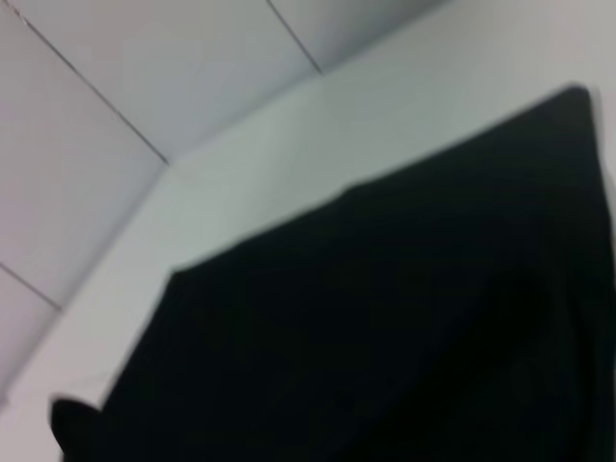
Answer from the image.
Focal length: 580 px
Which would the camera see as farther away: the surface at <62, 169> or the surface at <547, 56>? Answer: Of the pair the surface at <62, 169> and the surface at <547, 56>, the one farther out is the surface at <62, 169>.
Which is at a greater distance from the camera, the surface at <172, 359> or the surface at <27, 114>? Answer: Of the surface at <172, 359> and the surface at <27, 114>, the more remote from the camera is the surface at <27, 114>.
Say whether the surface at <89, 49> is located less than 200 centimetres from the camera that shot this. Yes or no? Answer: Yes
